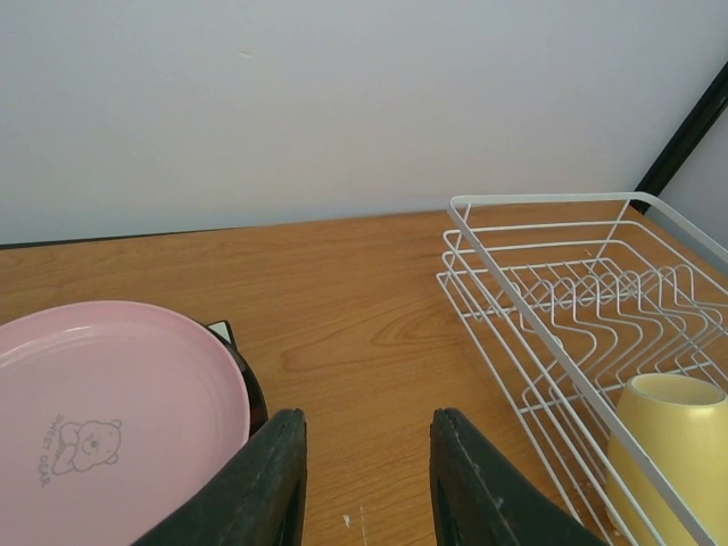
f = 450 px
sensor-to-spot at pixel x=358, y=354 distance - 16.7in
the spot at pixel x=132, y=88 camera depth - 15.8in
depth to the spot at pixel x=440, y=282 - 20.5in
